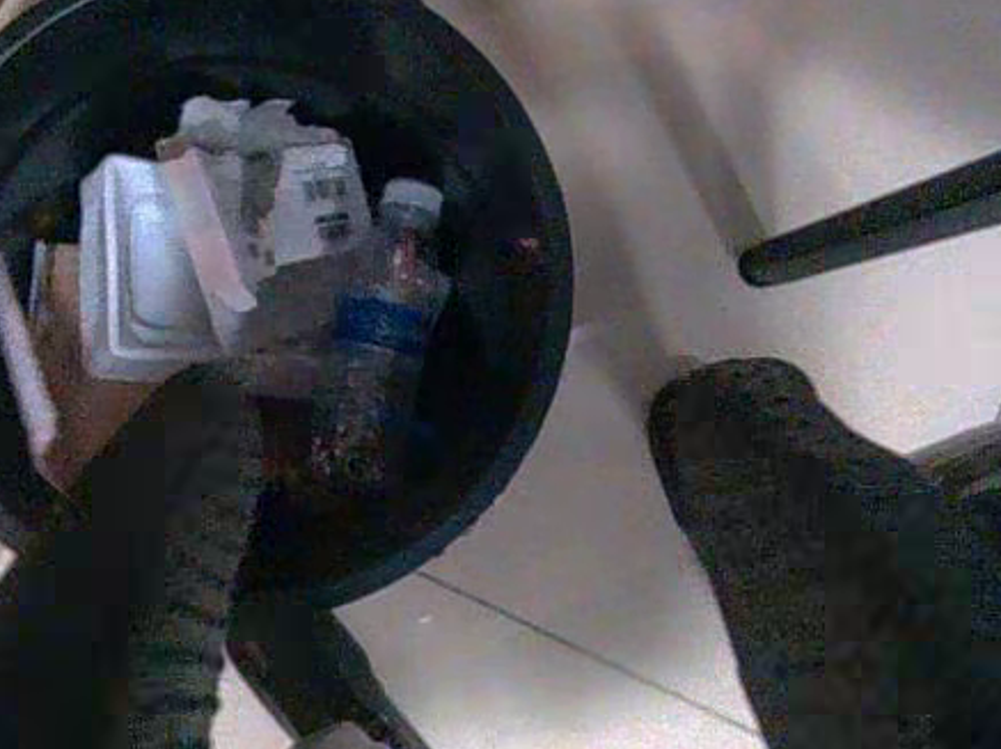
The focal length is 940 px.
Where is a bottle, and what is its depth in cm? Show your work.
Position in the image: (392, 303)
Endpoints: (340, 494), (423, 185)
Size in pixels = √((423 − 340)² + (494 − 185)²) = 320 px
Real size ≈ 17.1 cm
Depth = focal length × real size ÷ size in pixels = 940 × 17.1 ÷ 320 = 50.2 cm
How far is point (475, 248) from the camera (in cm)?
49.2
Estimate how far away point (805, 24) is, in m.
0.626
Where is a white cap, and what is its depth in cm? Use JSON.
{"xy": [408, 193], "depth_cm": 49.9}
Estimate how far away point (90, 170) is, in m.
0.482
